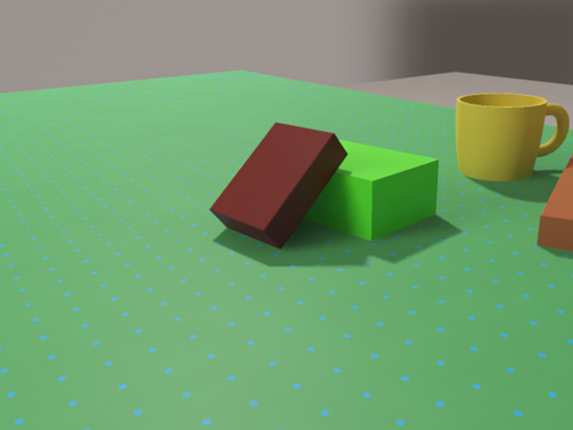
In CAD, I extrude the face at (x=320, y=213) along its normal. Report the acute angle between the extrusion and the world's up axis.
90 deg
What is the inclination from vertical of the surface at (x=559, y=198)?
90 deg
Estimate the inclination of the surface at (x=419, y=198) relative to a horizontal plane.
90 deg
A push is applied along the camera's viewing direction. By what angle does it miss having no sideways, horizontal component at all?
70 deg
